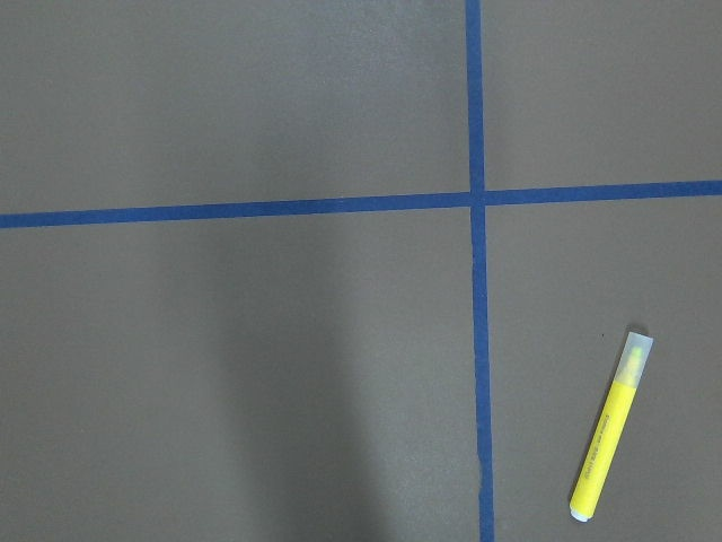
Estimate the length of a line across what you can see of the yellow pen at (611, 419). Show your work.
Actual span ≈ 13.3 cm
Edge pixels: (577, 520), (641, 335)
Span in the image = √((641 − 577)² + (520 − 335)²) = 196 px
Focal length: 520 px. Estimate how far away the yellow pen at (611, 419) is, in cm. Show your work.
Distance from the camera = focal length × actual span ÷ span in the image = 520 × 13.3 ÷ 196 = 35.3 cm
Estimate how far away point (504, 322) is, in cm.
36.1
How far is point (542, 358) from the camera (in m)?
0.361
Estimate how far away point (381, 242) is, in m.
0.364
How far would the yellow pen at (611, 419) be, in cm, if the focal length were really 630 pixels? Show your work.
Distance from the camera = focal length × actual span ÷ span in the image = 630 × 13.3 ÷ 196 = 42.8 cm
